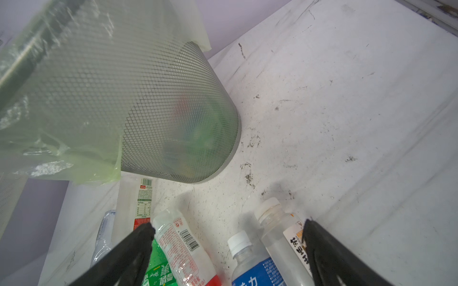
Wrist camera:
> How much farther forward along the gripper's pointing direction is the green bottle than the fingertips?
roughly 7.2 centimeters
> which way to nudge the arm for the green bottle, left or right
left
